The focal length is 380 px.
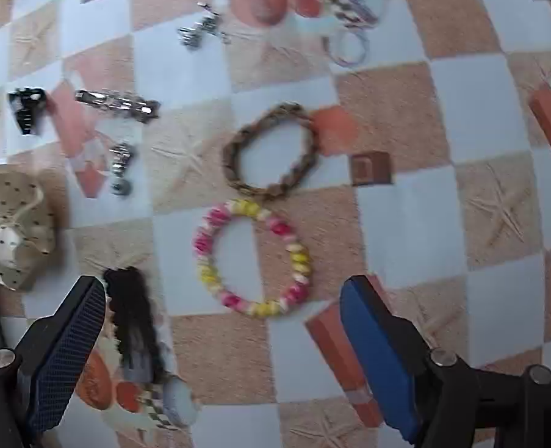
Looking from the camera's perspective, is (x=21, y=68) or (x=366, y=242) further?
(x=21, y=68)

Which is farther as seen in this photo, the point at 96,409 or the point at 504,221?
the point at 96,409

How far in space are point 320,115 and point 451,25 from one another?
0.115 m

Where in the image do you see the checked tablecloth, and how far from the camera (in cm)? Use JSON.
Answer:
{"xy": [444, 196], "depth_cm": 21.4}

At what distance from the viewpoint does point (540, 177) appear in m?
0.205

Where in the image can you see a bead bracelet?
(254, 256)

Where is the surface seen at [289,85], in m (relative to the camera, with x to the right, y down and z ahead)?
(0.010, -0.085, 0.221)

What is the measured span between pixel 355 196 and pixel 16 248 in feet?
0.727

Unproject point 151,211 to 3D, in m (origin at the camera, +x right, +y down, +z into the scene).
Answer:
(-0.080, -0.007, 0.233)

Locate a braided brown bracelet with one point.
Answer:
[271,154]

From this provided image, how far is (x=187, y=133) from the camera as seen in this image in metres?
0.229

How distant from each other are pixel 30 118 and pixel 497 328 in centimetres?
37.1

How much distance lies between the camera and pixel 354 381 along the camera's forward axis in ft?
0.733

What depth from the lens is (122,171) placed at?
0.234 m

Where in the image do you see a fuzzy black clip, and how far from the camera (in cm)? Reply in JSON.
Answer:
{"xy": [133, 329], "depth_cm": 23.3}

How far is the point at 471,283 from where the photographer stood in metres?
0.213

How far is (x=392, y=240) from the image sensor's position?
0.218 meters

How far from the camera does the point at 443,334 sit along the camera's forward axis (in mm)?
216

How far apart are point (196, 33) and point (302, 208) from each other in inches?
5.37

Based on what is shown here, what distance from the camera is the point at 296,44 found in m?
0.219
